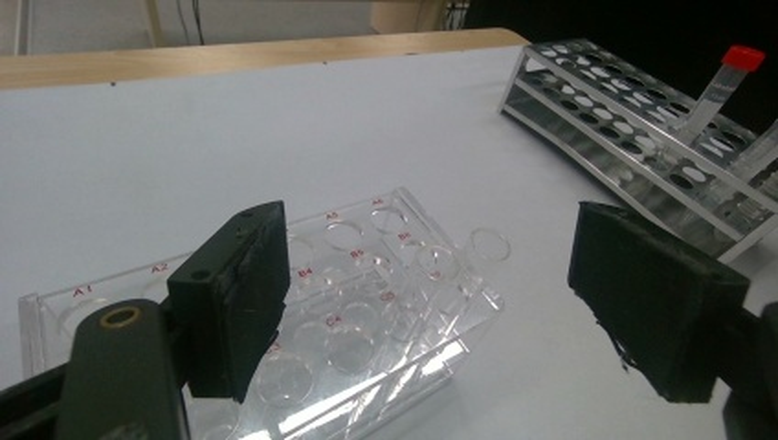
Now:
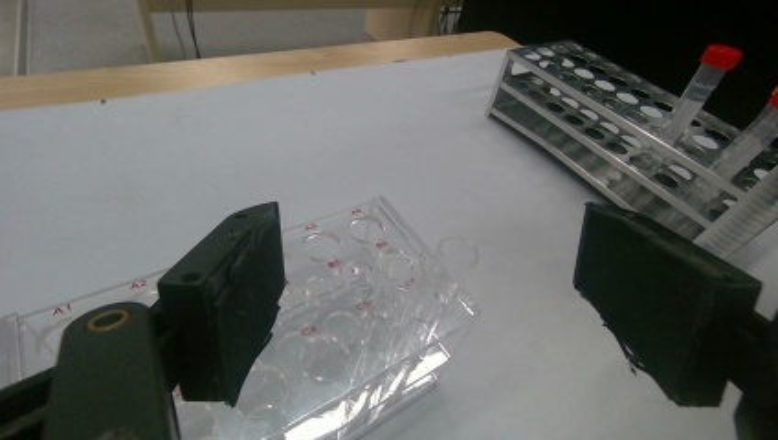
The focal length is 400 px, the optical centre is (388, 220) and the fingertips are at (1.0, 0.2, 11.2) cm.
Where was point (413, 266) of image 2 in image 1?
[437, 259]
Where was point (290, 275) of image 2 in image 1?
[312, 264]
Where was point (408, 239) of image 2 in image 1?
[430, 231]
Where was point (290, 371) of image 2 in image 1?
[311, 360]
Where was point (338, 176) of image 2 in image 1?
[351, 168]
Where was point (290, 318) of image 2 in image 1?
[309, 307]
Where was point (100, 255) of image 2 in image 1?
[112, 239]
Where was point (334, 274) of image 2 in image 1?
[356, 263]
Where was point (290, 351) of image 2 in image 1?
[311, 340]
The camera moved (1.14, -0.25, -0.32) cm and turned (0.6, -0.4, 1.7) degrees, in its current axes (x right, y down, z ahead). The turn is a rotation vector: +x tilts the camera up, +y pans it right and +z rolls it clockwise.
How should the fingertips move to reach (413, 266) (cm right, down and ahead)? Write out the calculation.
Match in image 1: (437, 259)
Lens distortion: small
With the camera's turn undone = (437, 259) rotated by (-0.6, 0.4, -1.7) degrees = (441, 262)
Disparity in x = 441 - 413 = 28 px
Pixels from centre = 441 - 388 = 53 px
Depth = (focal length * move right - pixels from centre * move ahead) / disparity = (400 * 1.14 - 53 * (-0.32)) / 28 = (456 - (-16.96)) / 28 = 472.96 / 28 = 16.9 cm
Right of the camera = (x - centre x) * depth / focal length = (413 - 388) * 16.9 / 400 = 1.1 cm
Down from the camera = (y - centre y) * depth / focal length = (266 - 220) * 16.9 / 400 = 1.9 cm
Offset = (right, down, depth) - fingertips = (1.1, 1.9, 16.9) - (1.0, 0.2, 11.2) = (0.1, 1.7, 5.7) cm
Between the fingers? no
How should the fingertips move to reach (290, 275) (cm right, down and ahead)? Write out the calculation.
Match in image 1: (312, 264)
Lens distortion: small
With the camera's turn undone = (312, 264) rotated by (-0.6, 0.4, -1.7) degrees = (316, 270)
Disparity in x = 316 - 290 = 26 px
Pixels from centre = 316 - 388 = -72 px
Depth = (focal length * move right - pixels from centre * move ahead) / disparity = (400 * 1.14 - (-72) * (-0.32)) / 26 = (456 - 23.04) / 26 = 432.96 / 26 = 16.7 cm
Right of the camera = (x - centre x) * depth / focal length = (290 - 388) * 16.7 / 400 = -4.1 cm
Down from the camera = (y - centre y) * depth / focal length = (275 - 220) * 16.7 / 400 = 2.3 cm
Offset = (right, down, depth) - fingertips = (-4.1, 2.3, 16.7) - (1.0, 0.2, 11.2) = (-5.1, 2.1, 5.5) cm
Between the fingers? no
